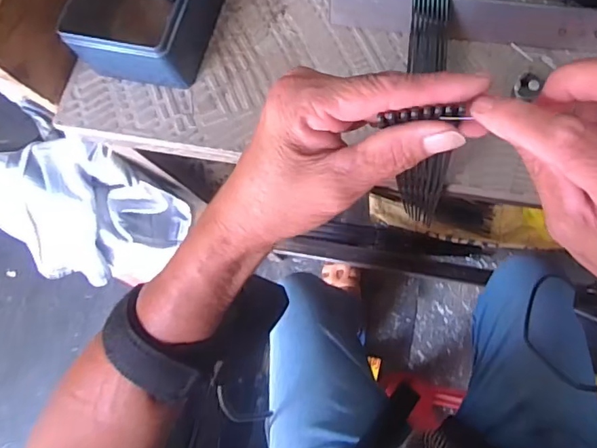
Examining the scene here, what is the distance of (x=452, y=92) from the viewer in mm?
196

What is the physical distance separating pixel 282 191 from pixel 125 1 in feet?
1.27

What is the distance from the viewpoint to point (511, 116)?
18.3 centimetres

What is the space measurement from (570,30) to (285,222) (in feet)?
1.17

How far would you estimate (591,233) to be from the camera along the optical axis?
19.6 centimetres

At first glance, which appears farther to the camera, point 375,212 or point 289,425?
point 375,212

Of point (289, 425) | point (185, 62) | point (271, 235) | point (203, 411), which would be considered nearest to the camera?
point (271, 235)

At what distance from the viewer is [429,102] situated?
0.20 metres

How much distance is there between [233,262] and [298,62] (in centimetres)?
27.0

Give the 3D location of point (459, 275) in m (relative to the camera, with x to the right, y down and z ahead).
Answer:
(0.374, 0.118, 1.156)

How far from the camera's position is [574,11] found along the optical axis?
414 mm

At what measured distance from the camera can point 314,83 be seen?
20.8 cm

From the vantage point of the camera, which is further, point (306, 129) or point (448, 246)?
point (448, 246)

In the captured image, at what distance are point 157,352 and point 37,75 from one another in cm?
31.7

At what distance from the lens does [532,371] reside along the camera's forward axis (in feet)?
1.91

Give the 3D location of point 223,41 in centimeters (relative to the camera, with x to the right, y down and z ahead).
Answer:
(-6.8, -17.2, 48.9)

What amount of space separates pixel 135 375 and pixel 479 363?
1.598 ft

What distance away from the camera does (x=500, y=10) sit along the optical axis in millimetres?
425

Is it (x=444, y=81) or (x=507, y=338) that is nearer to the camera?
(x=444, y=81)

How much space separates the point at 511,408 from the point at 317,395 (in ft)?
0.73

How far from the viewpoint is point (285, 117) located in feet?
0.69

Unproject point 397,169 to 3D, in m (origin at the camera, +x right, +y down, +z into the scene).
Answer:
(0.043, -0.023, 0.213)

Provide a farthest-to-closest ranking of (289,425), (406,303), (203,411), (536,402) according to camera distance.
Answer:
(406,303) → (203,411) → (289,425) → (536,402)
